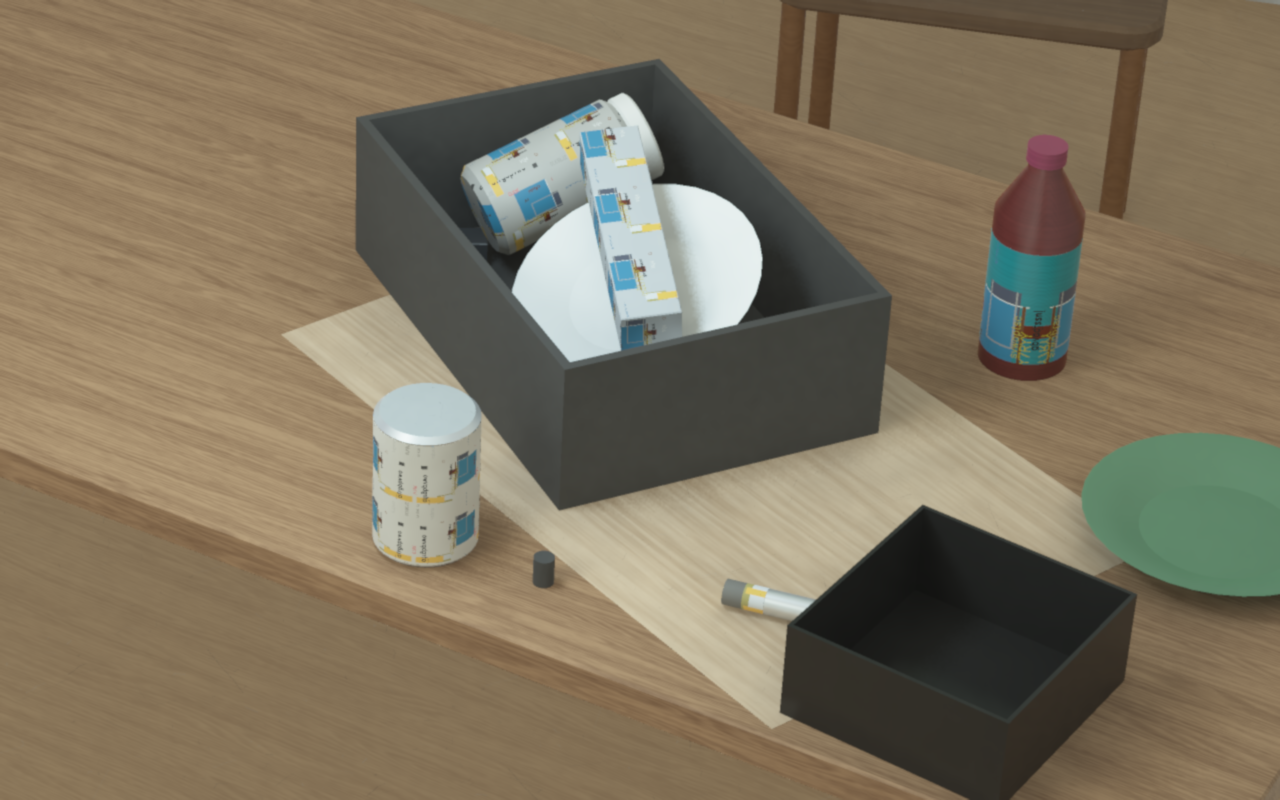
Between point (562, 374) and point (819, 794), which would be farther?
point (819, 794)

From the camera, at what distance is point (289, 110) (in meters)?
3.08

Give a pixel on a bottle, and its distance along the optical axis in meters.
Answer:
[1032,268], 2.731 meters

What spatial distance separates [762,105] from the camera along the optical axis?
4.80m

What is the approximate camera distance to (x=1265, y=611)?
2.56 meters

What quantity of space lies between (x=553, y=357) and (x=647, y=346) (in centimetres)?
6.8

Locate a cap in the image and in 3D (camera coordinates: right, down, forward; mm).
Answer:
(543, 569), at (-66, 116, 2532)

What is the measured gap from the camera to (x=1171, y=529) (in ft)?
8.62

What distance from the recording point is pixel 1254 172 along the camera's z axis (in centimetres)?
471.9

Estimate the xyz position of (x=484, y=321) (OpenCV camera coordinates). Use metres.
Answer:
(-0.113, -0.057, 2.673)

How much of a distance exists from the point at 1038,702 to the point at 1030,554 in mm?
152

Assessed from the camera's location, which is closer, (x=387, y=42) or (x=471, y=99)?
(x=471, y=99)

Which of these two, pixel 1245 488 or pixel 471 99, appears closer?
pixel 1245 488

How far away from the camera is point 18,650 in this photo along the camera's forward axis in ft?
12.41

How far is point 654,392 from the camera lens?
2599mm

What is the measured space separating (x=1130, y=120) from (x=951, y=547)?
1681 mm

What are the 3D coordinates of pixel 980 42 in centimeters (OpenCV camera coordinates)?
(46.0, -48.3, 497.8)

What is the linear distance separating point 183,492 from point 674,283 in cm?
38.3

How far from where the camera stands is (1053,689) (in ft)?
7.78
